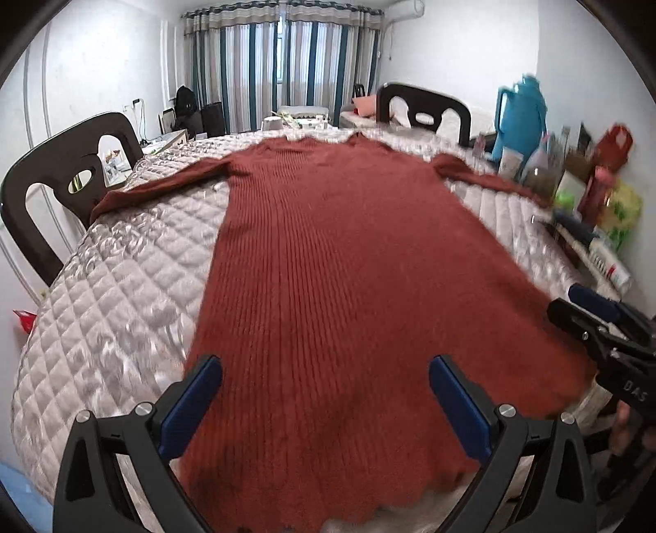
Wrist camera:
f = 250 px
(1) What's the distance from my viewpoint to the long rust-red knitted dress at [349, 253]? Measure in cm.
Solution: about 21 centimeters
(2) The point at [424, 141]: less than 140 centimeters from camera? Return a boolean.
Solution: true
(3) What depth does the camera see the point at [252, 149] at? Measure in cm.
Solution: about 39 centimeters
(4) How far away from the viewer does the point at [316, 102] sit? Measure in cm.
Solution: about 336 centimeters
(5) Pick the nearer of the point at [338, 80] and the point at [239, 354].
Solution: the point at [239, 354]
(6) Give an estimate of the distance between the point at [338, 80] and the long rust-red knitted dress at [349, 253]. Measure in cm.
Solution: about 435 centimeters
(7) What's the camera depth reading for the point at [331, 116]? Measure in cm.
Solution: about 341 centimeters
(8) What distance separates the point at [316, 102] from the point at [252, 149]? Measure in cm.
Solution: about 401 centimeters
